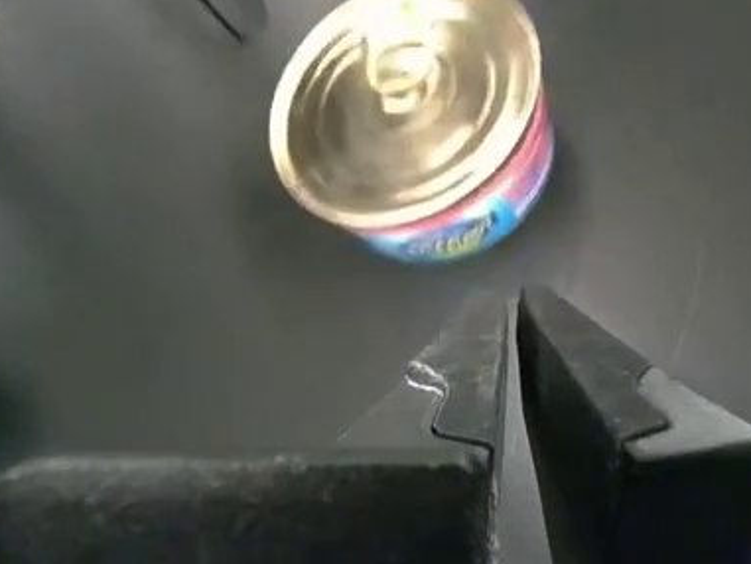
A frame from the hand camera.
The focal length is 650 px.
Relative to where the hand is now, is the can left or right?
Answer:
Left
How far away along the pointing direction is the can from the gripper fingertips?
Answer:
Around 8cm
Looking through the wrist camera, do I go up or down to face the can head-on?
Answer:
Up
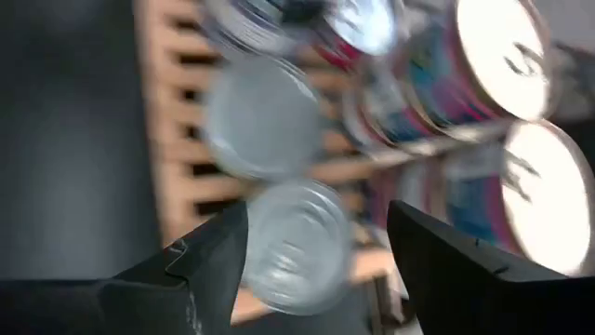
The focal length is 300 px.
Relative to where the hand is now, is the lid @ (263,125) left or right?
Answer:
Left
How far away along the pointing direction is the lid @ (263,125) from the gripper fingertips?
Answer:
Around 10cm
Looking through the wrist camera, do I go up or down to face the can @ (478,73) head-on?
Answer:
Up
